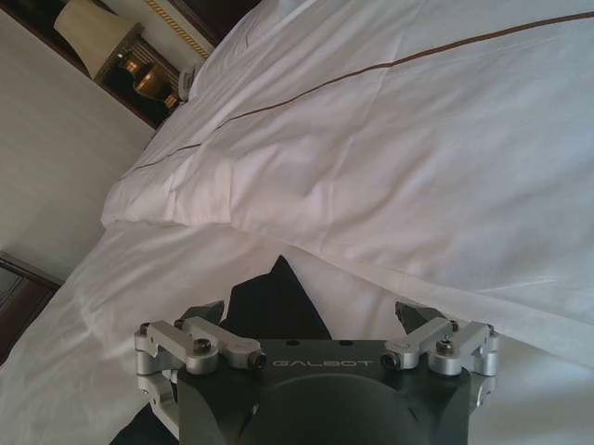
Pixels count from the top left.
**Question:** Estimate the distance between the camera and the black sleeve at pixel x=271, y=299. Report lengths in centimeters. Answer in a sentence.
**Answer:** It's about 34.7 centimetres away.

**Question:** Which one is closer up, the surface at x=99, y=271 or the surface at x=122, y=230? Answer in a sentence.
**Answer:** It's the surface at x=99, y=271.

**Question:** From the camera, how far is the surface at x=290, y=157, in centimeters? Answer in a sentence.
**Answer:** I'd estimate 36.7 centimetres.

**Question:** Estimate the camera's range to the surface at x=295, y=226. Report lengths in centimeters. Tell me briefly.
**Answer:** Somewhere near 33.5 centimetres.

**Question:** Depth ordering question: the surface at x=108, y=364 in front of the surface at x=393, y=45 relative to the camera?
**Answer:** no

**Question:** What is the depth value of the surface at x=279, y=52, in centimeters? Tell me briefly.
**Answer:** 62.5 centimetres or so.

